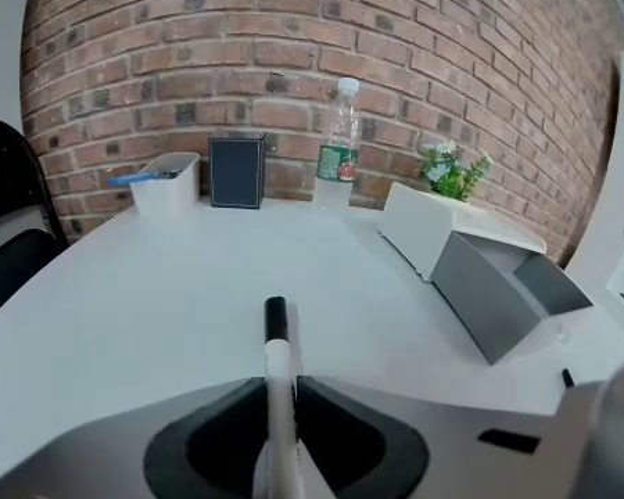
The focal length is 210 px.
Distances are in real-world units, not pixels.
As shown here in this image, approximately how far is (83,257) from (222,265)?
0.18 metres

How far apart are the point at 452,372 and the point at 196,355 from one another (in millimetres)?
183

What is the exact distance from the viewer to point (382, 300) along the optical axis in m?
0.19

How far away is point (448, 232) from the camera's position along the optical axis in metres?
0.20

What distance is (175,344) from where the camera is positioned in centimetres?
11.1

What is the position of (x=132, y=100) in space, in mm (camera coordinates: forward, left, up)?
(285, 343, 317)

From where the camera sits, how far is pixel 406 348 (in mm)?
146

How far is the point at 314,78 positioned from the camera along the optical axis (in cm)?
35.1

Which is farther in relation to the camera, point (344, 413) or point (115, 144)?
point (115, 144)

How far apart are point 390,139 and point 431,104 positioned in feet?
0.44

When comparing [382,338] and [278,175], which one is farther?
[278,175]

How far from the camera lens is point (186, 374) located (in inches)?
3.77

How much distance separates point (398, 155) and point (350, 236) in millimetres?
275

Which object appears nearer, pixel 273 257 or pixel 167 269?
pixel 167 269

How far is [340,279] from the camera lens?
0.699ft

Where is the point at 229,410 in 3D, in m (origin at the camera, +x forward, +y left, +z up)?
(0.060, 0.029, -0.060)

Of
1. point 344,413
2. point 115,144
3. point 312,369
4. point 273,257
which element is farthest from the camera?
point 115,144

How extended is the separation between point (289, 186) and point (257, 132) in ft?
0.42

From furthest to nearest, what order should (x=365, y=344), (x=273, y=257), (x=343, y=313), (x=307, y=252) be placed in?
(x=307, y=252)
(x=273, y=257)
(x=343, y=313)
(x=365, y=344)

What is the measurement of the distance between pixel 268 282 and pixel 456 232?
20.0 centimetres

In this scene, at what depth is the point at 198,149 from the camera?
36.7 centimetres

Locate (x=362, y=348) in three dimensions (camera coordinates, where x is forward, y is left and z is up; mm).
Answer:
(140, -38, -70)

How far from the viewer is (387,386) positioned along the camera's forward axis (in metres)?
0.12
